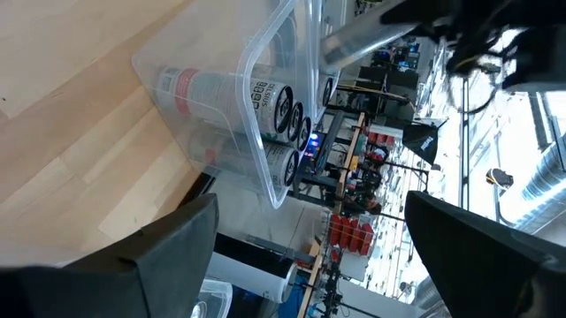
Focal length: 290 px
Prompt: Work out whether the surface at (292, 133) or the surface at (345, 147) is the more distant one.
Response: The surface at (345, 147)

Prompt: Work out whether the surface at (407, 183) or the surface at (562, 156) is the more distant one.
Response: The surface at (407, 183)

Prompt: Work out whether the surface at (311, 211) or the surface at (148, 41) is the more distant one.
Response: The surface at (311, 211)

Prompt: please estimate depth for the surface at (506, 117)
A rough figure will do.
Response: 13 feet

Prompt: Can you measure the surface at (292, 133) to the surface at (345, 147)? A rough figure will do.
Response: 11 feet

